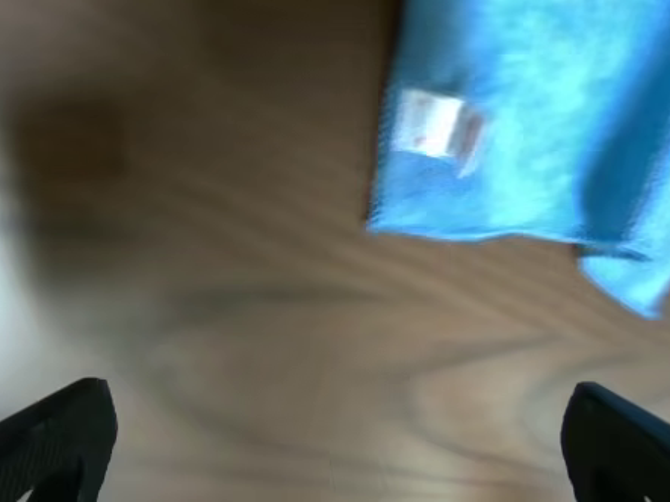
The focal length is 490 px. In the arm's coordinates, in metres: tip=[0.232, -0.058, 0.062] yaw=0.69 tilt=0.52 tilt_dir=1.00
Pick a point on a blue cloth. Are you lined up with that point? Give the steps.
Blue cloth: pixel (626, 61)
Going straight down, the gripper lands at: (217, 271)
Error right in the image: about 0.177 m
Error up in the image: about 0.068 m
Image right, in the arm's axes = (cos(yaw), sin(yaw)) = (cos(0.69), sin(0.69)) = (0.771, 0.637)
Image up, in the arm's axes = (-sin(yaw), cos(yaw)) = (-0.637, 0.771)
Move = error right * image right + error up * image up = 0.177 * (0.771, 0.637) + 0.068 * (-0.637, 0.771) = (0.093, 0.165) m
Target = tip + move = (0.232, -0.058) + (0.093, 0.165) = (0.325, 0.107) m
Length of the move = sqrt(0.093^2 + 0.165^2) = 0.189 m
Lined up (within 0.02 m)? 0.189 >= 0.02, so no
